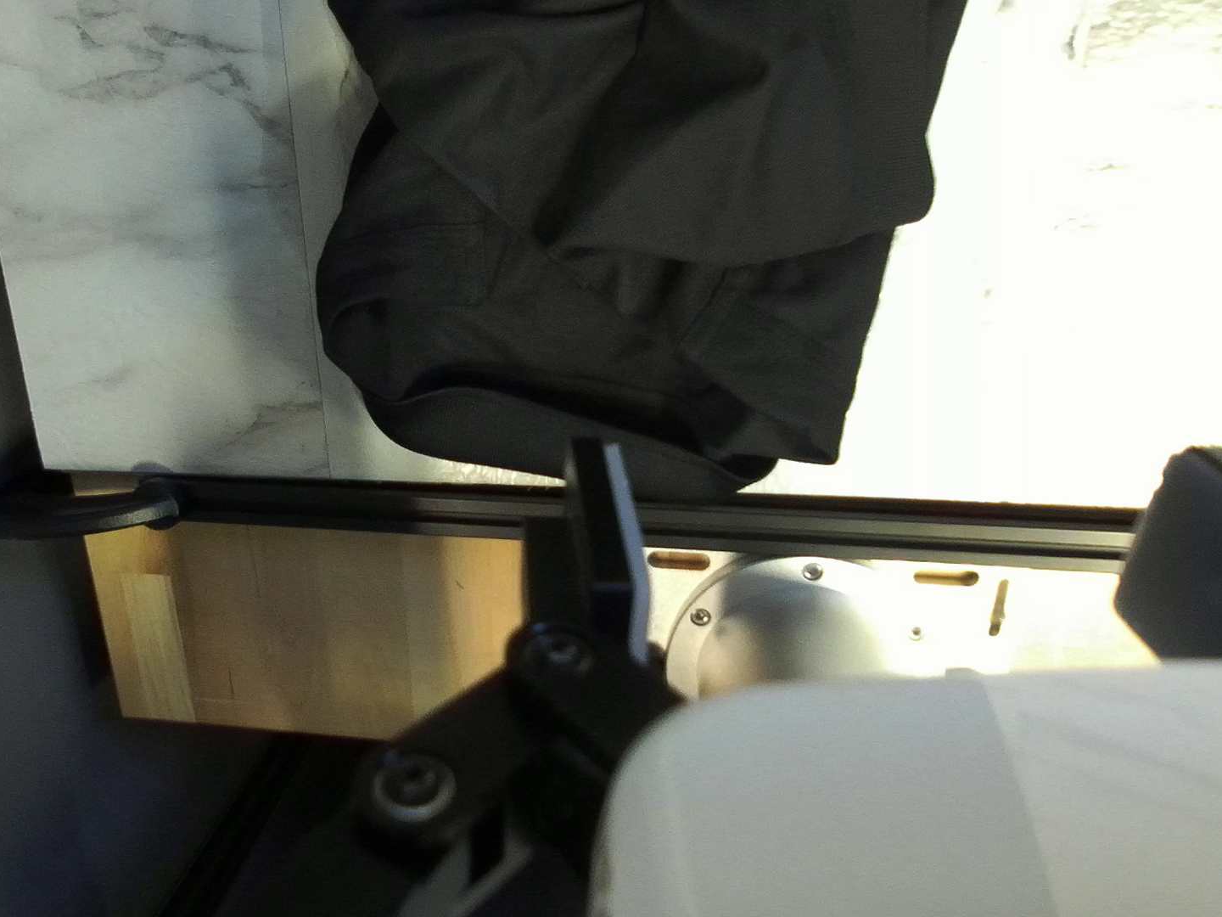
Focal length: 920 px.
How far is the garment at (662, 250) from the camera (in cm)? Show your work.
Real size ≈ 21.5 cm
Endpoints: (324, 250), (888, 250)
Size in the image = 888 − 324 = 564 px
Depth = focal length × real size / size in the image = 920 × 21.5 / 564 = 35.1 cm
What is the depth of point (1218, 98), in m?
0.33
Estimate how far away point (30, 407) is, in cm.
47.8
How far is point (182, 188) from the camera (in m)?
0.41
